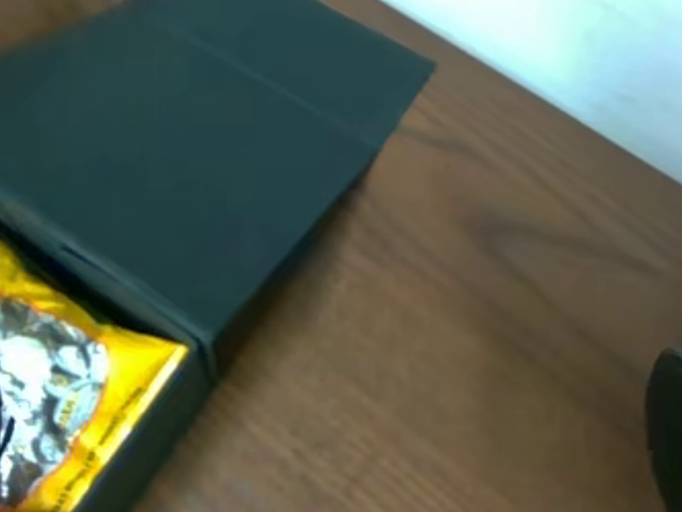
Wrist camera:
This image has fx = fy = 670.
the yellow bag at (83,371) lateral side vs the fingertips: left
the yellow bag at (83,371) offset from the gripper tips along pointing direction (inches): 5.8
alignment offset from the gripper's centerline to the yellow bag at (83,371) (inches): 3.9 left; 5.1 down
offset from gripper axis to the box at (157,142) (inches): 3.3 left; 2.6 down
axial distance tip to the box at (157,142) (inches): 9.9
